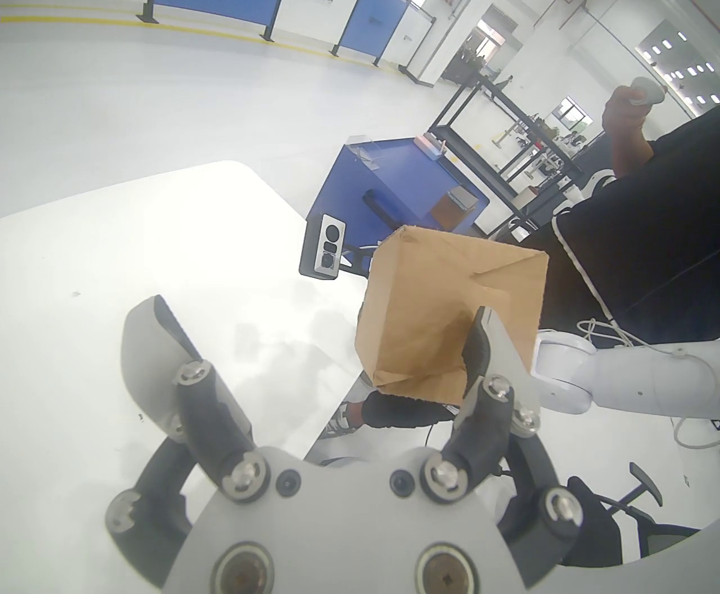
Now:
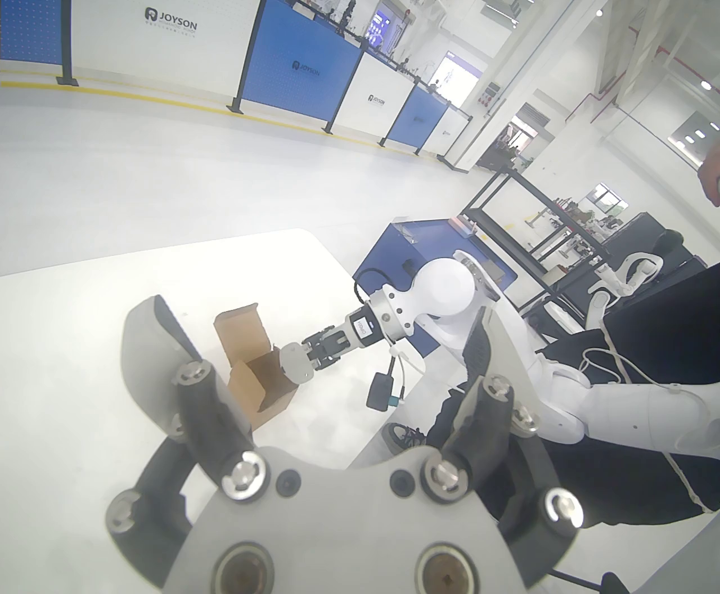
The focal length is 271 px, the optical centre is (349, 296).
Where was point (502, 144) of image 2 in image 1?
[468, 53]
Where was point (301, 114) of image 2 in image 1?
[231, 18]
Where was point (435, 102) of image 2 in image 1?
[393, 1]
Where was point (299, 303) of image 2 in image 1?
[239, 256]
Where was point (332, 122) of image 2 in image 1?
[271, 27]
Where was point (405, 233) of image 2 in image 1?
[364, 156]
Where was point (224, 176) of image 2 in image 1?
[141, 103]
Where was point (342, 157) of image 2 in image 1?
[288, 71]
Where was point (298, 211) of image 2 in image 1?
[241, 142]
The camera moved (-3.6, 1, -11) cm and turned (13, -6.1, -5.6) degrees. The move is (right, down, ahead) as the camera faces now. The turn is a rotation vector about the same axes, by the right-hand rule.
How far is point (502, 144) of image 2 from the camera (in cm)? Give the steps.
Match in image 1: (468, 53)
Lens distortion: too large to triangulate
Depth ≈ 580.2 cm
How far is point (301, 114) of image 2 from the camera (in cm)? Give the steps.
Match in image 1: (231, 18)
Lens distortion: too large to triangulate
Depth ≈ 339.8 cm
